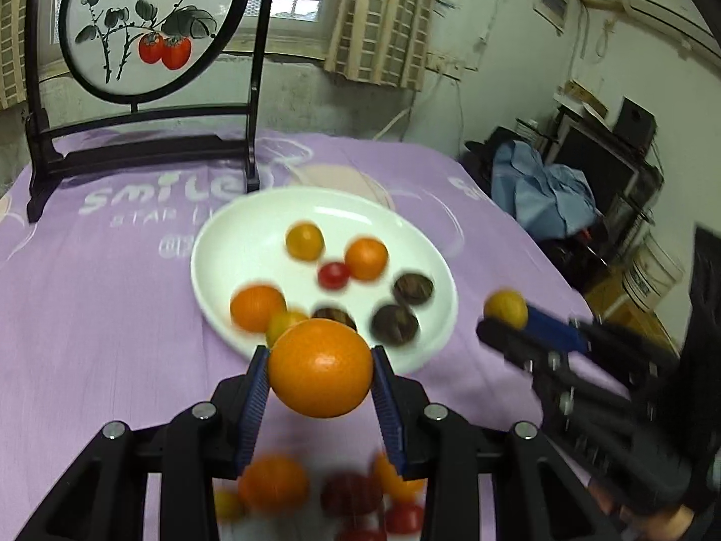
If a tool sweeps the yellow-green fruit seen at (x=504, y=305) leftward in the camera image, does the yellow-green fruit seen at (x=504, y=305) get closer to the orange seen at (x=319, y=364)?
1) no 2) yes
2
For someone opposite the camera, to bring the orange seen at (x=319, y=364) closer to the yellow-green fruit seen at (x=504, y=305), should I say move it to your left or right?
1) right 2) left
2
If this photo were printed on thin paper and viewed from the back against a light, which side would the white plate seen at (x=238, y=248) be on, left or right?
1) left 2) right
2
